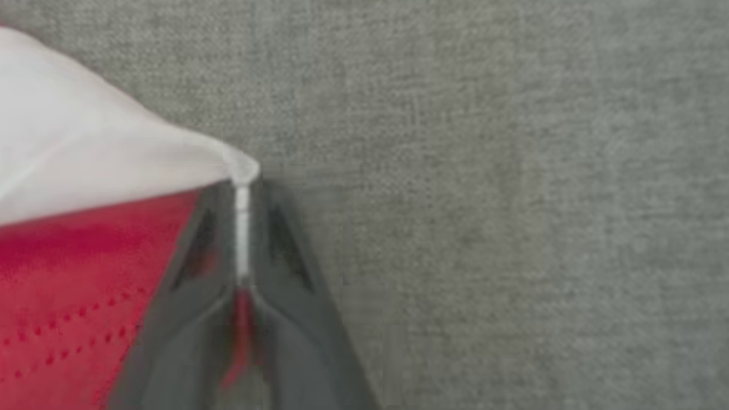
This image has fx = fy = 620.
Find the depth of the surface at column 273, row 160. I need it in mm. Roughly 96 mm.
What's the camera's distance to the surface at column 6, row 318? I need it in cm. 9.0 cm or so.
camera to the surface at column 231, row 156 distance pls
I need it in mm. Somewhere near 94 mm.
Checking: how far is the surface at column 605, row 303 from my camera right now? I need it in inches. Close to 3.7 in.
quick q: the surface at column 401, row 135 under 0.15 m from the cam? yes
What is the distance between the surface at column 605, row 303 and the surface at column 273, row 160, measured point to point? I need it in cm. About 5.3 cm.
